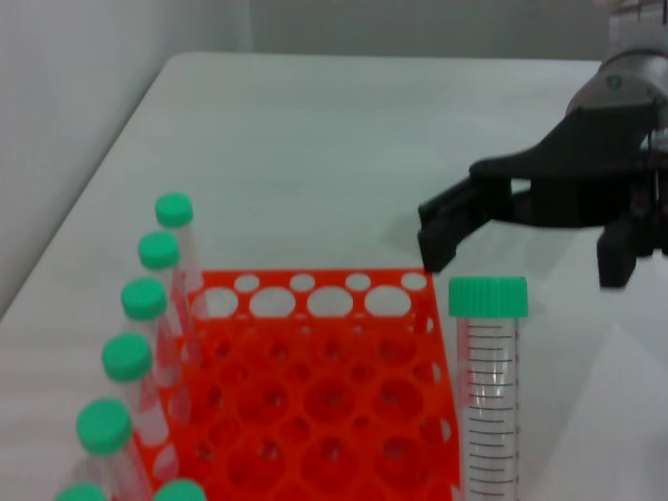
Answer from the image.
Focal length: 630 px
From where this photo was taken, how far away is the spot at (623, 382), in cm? approx. 42 centimeters
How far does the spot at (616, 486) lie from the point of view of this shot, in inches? approx. 14 inches
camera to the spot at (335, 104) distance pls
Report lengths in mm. approx. 704 millimeters
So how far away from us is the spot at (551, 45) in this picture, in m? approx. 1.12 meters
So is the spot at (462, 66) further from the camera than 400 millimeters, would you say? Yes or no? yes
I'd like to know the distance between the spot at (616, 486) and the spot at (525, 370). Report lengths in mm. approx. 89 millimeters
